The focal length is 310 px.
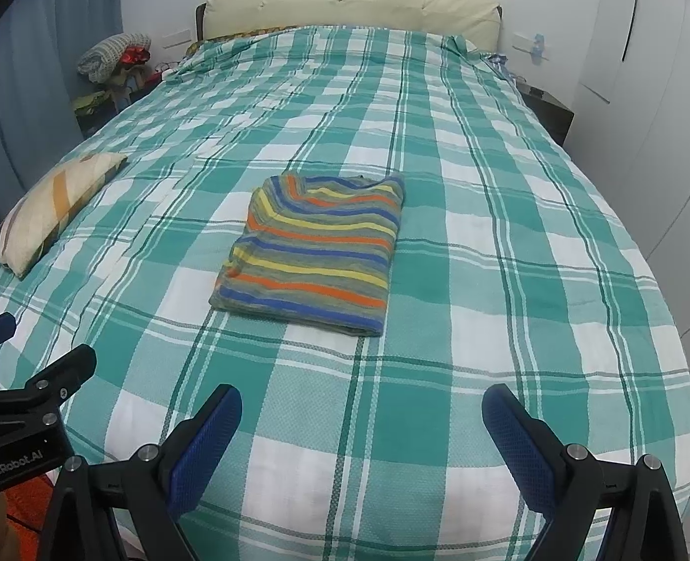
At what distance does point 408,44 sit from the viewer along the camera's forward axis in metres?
1.089

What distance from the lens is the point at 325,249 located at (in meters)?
0.369

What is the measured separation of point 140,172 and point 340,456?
2.268ft

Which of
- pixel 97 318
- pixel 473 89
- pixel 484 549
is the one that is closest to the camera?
pixel 484 549

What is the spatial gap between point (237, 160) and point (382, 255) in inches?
14.82

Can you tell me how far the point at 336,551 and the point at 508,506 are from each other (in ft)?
0.537

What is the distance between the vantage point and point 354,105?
772 mm

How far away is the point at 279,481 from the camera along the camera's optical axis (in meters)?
0.220

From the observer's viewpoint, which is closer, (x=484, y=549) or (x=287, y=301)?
(x=484, y=549)

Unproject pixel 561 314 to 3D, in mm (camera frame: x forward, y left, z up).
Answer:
(328, -282, -40)

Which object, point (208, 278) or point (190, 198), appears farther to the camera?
point (190, 198)

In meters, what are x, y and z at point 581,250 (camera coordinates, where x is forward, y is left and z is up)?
(0.393, -0.385, 0.057)

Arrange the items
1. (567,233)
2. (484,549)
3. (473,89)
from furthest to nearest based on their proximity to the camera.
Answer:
(473,89)
(567,233)
(484,549)

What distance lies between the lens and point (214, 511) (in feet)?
0.651

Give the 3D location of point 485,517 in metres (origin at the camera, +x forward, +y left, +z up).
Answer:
(0.195, -0.126, -0.214)

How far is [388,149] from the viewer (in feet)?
1.879

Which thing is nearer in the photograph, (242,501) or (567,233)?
(242,501)

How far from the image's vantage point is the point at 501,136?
671mm

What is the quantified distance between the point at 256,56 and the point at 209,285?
135.4 cm

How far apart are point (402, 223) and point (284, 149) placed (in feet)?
1.021

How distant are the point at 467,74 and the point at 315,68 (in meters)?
0.681

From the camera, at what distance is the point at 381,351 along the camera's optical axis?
0.301 meters

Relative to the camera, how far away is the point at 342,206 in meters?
0.421
